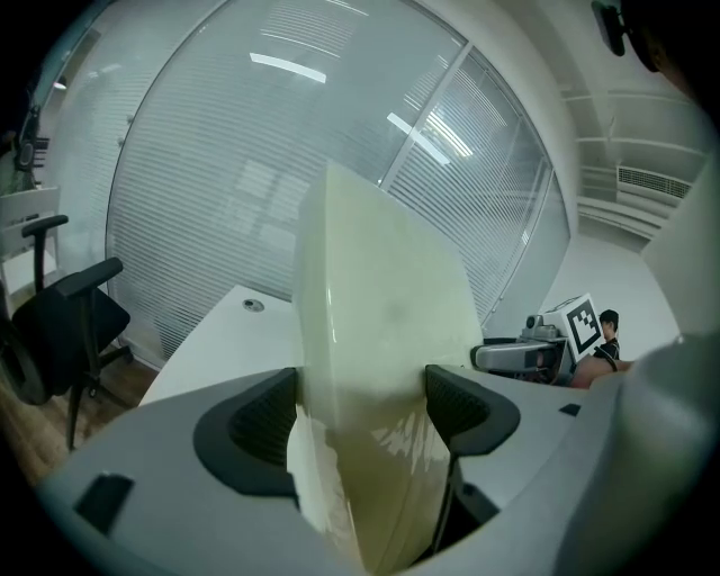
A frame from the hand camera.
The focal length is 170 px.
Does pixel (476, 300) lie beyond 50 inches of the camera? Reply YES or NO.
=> NO
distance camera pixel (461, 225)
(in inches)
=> around 27.4 inches
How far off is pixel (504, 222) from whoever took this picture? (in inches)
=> around 30.1 inches
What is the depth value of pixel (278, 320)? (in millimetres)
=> around 465 millimetres
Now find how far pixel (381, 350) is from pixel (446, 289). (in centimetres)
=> around 8.1 centimetres
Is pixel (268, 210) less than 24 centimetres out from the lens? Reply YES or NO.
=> NO
